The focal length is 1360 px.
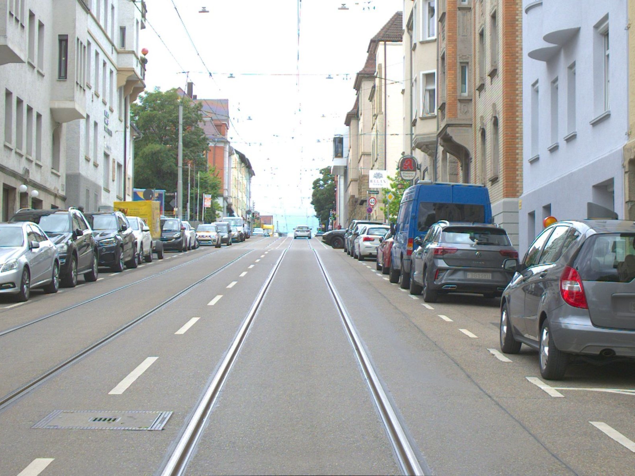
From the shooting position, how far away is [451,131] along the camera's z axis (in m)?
57.3

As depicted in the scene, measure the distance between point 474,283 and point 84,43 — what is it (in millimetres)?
28624

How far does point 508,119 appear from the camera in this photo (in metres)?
41.3

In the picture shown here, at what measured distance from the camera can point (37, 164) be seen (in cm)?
4525

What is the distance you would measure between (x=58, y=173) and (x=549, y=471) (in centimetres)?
4214

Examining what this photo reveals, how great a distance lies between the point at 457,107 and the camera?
4715 cm

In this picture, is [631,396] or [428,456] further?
[631,396]

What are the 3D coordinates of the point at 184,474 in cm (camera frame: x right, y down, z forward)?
(-80, 141, 818)

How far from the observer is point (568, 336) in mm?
12948

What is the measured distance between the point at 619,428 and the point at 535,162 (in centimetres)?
2883

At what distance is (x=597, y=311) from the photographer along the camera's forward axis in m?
12.8

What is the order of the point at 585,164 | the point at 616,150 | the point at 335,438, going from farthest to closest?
the point at 585,164 → the point at 616,150 → the point at 335,438

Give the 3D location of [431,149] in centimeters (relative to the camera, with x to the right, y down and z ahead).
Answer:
(562, -430, 6681)

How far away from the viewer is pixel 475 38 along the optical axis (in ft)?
152

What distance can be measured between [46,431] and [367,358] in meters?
5.89

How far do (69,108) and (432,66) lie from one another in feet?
53.9

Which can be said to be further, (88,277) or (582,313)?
(88,277)

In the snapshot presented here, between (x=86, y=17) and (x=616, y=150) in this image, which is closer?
(x=616, y=150)

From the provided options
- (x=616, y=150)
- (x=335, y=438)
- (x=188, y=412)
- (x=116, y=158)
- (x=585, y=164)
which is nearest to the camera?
(x=335, y=438)

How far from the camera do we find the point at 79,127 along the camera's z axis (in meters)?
56.4

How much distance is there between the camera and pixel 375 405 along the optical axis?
36.7 ft

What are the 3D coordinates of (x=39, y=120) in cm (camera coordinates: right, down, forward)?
(-939, -395, 4587)

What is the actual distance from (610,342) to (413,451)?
14.3ft
